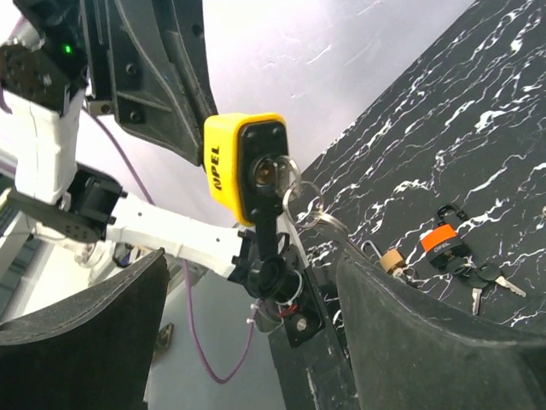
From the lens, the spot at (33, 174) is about 0.437 meters away.
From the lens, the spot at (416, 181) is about 0.580 meters away.
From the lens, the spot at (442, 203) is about 0.527 meters away.
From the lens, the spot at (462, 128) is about 0.569 meters away.
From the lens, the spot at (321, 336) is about 0.558 meters away.
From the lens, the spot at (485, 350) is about 0.052 meters away.
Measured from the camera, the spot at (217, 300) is 0.821 meters away.
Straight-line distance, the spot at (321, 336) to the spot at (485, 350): 0.539 meters.
